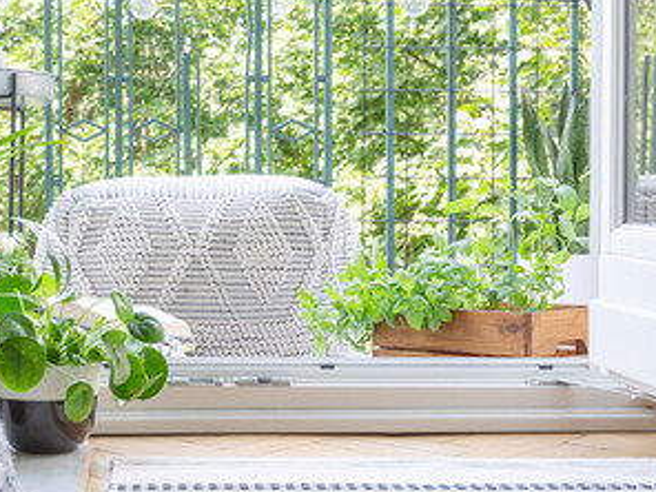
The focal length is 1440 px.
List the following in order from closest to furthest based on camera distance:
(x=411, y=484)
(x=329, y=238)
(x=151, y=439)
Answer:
1. (x=411, y=484)
2. (x=151, y=439)
3. (x=329, y=238)

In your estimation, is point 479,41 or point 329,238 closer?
point 329,238

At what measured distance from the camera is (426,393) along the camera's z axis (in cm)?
274

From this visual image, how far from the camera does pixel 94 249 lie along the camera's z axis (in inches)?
136

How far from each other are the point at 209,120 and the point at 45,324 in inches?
161

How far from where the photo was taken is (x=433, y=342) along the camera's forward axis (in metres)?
3.64

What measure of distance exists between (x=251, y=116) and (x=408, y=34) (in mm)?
787

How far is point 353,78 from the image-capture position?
6.42 metres

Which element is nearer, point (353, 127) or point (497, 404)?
point (497, 404)

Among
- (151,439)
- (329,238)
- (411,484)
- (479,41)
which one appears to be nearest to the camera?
(411,484)

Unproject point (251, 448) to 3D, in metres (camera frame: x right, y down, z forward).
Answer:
(-0.13, 0.35, 2.50)

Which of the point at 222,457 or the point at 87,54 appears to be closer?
the point at 222,457

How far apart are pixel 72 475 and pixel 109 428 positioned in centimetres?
53

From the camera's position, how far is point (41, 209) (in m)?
6.53

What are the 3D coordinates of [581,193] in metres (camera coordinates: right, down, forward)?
(0.72, -0.15, 4.23)

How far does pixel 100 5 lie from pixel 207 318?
332 centimetres

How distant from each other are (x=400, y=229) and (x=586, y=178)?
1965 millimetres

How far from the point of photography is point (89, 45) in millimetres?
6357

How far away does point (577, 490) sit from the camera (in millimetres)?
2115

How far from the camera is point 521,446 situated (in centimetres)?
258

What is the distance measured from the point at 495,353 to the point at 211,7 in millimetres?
2944

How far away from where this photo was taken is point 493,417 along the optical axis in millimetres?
2736

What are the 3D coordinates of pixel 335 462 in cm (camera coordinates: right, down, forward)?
(1, 35, 234)
